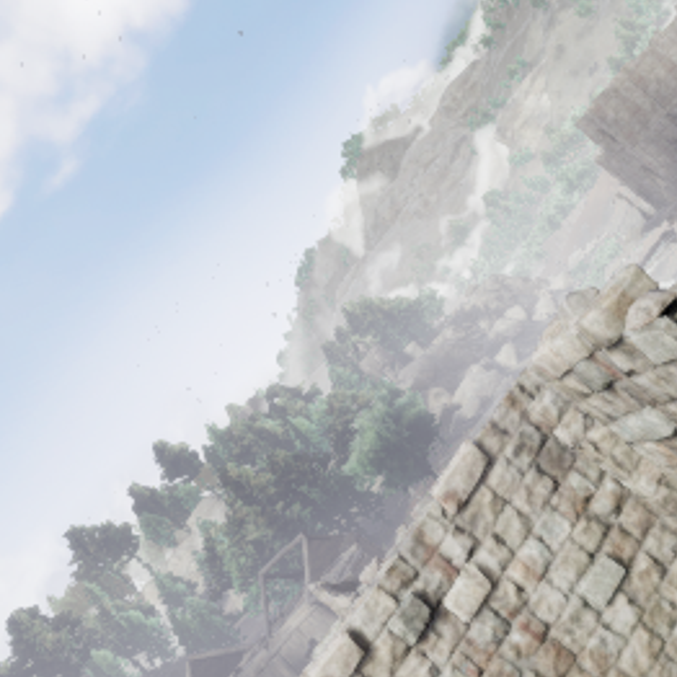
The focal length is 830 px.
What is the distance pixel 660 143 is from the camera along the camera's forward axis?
238ft

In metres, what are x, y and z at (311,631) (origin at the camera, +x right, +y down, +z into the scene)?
(-1.28, 17.86, 52.63)

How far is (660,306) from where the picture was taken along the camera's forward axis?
7361 mm

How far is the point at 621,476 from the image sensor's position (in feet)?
33.1

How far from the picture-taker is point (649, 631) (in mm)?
9918

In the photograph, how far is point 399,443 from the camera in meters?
68.6

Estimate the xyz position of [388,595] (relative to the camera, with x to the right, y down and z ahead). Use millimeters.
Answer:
(656, 2959, 9836)

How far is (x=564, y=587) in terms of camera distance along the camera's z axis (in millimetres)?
9992

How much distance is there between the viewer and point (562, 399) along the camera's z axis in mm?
10182

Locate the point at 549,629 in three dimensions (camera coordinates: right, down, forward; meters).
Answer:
(2.57, 3.43, 9.88)

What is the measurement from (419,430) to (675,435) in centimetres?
6198

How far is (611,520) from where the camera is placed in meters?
10.2

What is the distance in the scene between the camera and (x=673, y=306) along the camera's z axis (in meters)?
7.50
